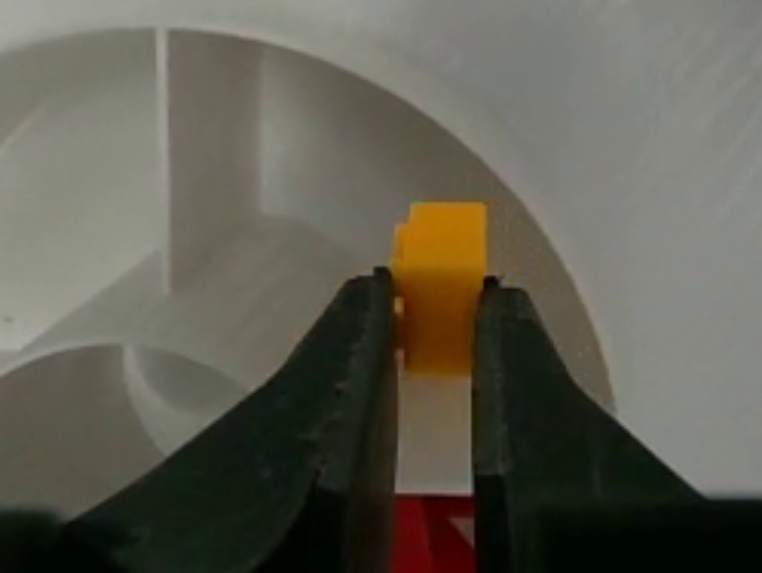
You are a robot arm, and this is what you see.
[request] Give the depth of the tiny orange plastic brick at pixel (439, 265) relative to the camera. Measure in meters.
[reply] 0.140 meters from the camera.
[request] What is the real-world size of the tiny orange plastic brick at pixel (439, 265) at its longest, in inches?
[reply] Looks like 0.8 inches.
